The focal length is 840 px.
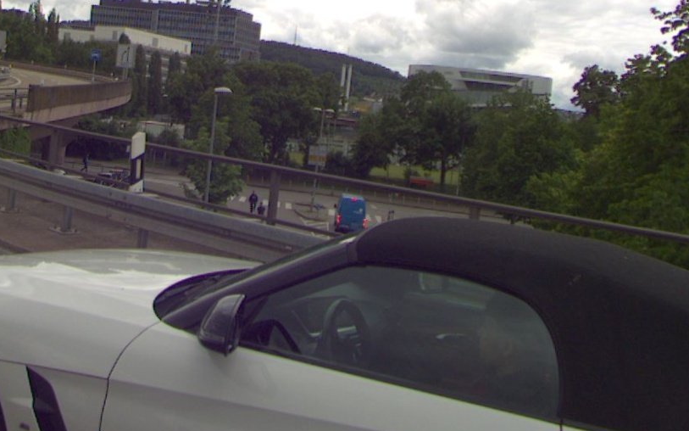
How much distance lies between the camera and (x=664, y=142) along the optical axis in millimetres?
19686

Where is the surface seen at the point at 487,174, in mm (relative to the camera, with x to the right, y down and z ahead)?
(8873, -2661, 56378)

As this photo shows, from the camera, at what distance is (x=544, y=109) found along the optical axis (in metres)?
55.3

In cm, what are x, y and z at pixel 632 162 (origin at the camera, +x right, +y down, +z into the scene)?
(767, -149, 2473)

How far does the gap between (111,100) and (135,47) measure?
844 cm

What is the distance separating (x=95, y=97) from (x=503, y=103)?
31878mm

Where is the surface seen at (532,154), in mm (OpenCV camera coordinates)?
(11212, -3750, 54449)

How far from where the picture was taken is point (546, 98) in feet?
182

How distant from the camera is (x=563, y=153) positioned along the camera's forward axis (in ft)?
177

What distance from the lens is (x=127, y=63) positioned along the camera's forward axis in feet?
190

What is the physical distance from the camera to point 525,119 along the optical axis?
6093 centimetres

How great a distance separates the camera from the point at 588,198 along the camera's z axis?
25.0 m

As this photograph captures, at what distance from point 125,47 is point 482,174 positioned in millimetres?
27690

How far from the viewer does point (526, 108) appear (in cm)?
6260

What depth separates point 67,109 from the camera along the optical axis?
39.2 metres

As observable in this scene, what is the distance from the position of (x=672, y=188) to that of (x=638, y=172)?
875 cm
